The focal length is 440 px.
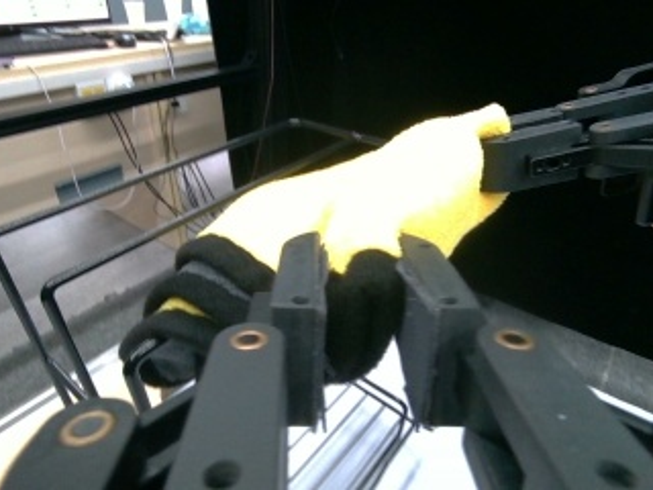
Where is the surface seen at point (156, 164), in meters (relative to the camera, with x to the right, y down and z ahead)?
(-0.581, -0.274, 1.479)

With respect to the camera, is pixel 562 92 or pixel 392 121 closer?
pixel 562 92

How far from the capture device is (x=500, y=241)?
51.08 inches

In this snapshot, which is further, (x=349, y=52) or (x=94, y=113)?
(x=349, y=52)

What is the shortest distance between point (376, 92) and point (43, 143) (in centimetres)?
94.3

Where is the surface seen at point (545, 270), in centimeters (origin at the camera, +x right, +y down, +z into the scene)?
(61.2, 7.2, 125.7)

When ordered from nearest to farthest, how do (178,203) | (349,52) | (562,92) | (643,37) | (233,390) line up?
(233,390), (643,37), (562,92), (349,52), (178,203)

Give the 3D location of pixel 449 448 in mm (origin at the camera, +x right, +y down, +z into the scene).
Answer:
(107, 177, 388)

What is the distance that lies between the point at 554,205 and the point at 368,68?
62.3 centimetres

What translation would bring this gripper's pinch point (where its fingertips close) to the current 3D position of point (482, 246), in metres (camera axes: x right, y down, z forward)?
(0.460, -0.003, 1.231)

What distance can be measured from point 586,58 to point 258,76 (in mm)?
823

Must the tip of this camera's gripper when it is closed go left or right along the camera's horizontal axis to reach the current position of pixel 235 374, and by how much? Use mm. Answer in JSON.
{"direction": "left", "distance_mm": 18}

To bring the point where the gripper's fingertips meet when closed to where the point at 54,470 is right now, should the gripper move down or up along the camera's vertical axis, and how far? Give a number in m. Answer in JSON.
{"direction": "down", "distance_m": 0.018}

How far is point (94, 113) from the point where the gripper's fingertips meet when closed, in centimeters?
102.4

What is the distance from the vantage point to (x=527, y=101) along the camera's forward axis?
105.4 centimetres

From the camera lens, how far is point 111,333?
131.4cm

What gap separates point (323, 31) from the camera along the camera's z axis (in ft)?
4.17

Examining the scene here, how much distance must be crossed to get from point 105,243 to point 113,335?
559 millimetres

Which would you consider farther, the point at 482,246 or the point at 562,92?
the point at 482,246

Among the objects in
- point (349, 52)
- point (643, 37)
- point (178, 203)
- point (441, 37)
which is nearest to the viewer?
point (643, 37)

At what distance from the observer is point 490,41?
1.04 meters

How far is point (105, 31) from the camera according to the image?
143.7 centimetres

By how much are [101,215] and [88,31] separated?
78.8 centimetres

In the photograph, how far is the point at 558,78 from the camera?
995mm

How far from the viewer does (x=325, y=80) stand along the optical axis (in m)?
1.34

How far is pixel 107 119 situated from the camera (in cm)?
128.9

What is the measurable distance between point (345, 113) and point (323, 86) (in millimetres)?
105
